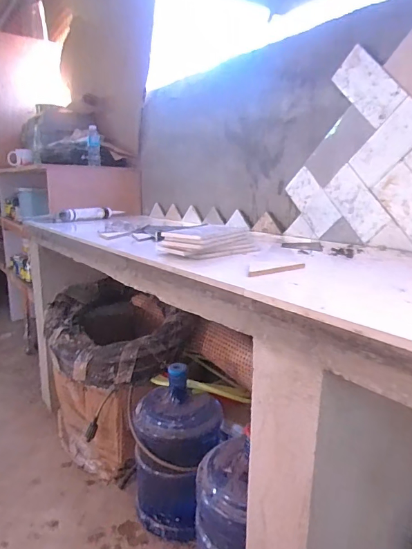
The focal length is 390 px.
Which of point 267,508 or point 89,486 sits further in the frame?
point 89,486

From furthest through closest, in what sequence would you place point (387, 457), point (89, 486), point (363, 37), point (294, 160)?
point (89, 486), point (294, 160), point (363, 37), point (387, 457)

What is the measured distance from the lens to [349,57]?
0.970 metres

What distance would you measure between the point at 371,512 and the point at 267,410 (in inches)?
11.13

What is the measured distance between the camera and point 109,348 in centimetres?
119.4

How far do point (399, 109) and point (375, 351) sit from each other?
27.80 inches

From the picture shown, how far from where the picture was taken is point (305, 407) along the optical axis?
0.523m

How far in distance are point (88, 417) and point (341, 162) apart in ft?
3.760

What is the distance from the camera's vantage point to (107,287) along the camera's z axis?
1701 mm

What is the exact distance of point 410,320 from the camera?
1.424 feet

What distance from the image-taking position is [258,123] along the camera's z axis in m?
1.272

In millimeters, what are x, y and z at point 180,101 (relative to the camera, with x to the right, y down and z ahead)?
(-108, -718, 1611)

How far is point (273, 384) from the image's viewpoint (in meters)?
0.575

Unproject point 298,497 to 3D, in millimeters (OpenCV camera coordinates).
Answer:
(133, 320, 556)

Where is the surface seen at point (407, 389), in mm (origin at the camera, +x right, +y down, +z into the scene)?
(211, 121, 406)

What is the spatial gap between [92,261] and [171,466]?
622 mm

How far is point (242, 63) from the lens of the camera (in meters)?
1.320

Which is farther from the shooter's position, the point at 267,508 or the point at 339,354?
the point at 267,508

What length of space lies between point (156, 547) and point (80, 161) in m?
1.602

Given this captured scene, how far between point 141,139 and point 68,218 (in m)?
0.587

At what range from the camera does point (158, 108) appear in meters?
1.710

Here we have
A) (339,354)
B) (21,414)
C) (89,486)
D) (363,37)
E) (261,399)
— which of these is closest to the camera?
(339,354)

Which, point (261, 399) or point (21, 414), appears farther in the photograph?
point (21, 414)
